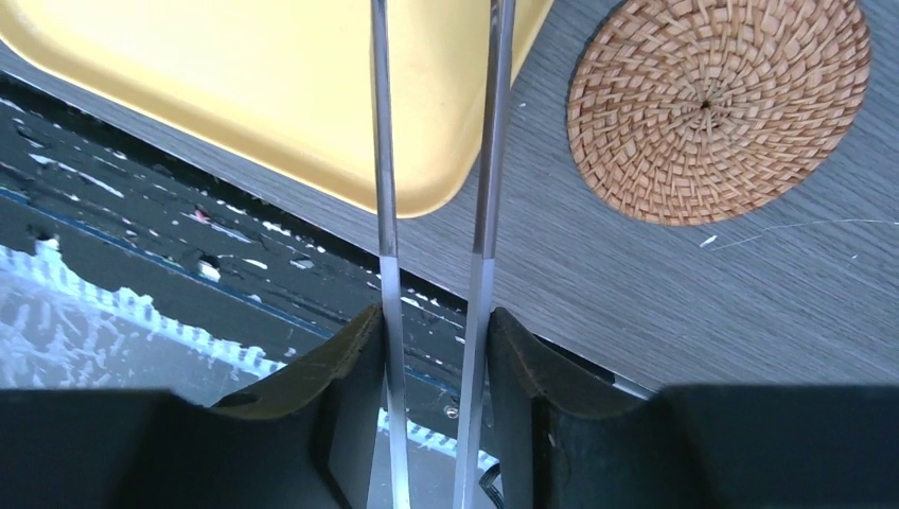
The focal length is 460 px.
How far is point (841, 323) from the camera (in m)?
0.233
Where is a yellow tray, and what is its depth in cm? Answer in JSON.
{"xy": [248, 71], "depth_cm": 20.1}
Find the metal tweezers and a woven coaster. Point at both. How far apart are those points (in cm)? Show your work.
Metal tweezers: at (476, 345), depth ≈ 14.0 cm
Woven coaster: at (719, 84), depth ≈ 17.4 cm
Offset in the image plane ≈ 13.4 cm
Depth offset = 17.4 − 14.0 = 3.4 cm
Total distance = √(offset in the image plane² + depth offset²) = √(13.4² + 3.4²) = 13.8 cm
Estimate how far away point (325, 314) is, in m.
0.280
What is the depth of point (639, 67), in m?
0.175
